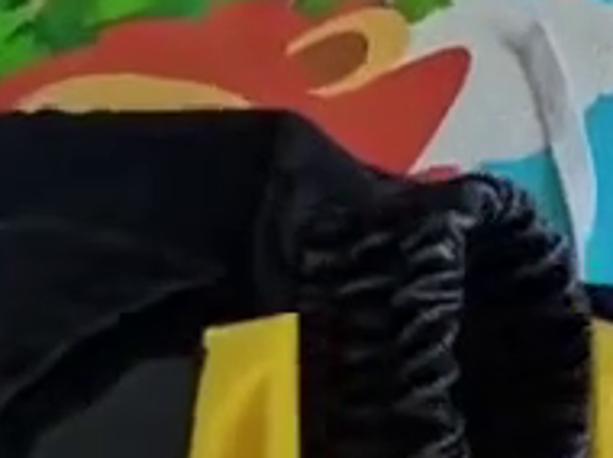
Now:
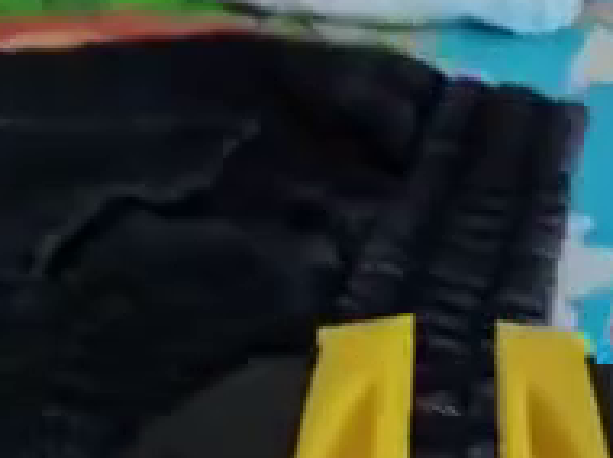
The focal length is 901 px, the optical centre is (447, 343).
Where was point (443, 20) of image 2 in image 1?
out of view
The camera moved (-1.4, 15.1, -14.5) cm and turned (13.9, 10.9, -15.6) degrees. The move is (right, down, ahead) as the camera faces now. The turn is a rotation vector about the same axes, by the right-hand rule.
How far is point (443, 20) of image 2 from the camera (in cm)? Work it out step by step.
In image 1: out of view, so can't triangulate
Depth by eye ≈ 83.1 cm
